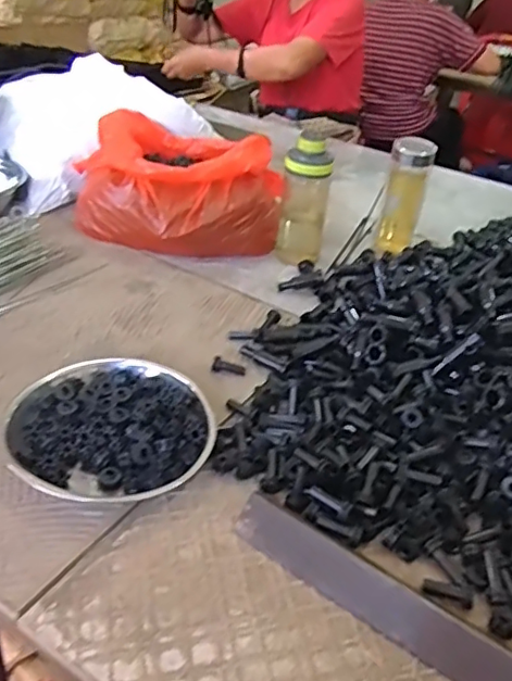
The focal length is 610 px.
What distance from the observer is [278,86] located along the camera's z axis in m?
1.72

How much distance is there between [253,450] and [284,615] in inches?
5.94

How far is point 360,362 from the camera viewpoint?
676mm

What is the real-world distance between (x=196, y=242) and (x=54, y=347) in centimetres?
26.7

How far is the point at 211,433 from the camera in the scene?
580 mm

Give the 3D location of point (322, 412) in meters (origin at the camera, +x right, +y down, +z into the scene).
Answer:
(0.067, 0.069, 0.619)

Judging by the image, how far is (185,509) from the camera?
544 mm

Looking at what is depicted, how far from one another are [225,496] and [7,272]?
1.487 ft

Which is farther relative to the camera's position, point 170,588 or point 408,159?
point 408,159

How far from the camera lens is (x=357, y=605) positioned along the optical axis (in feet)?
1.57

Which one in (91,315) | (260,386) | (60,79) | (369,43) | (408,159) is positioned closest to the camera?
(260,386)

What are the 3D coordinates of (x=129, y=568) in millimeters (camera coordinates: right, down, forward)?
(-96, 173, 492)

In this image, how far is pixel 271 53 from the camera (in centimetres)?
155.6

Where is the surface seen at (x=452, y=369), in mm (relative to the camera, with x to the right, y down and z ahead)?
(214, 30, 667)

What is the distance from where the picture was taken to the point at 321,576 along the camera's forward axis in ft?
1.62

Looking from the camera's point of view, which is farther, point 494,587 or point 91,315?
point 91,315

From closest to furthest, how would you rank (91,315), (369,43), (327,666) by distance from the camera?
1. (327,666)
2. (91,315)
3. (369,43)

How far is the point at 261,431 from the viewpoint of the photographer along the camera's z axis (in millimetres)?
618

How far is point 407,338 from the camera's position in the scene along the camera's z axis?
691mm

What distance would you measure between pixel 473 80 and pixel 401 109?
2.141 feet

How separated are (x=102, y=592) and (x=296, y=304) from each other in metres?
0.46

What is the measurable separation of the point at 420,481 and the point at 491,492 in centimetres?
6.1

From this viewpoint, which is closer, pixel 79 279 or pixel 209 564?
pixel 209 564
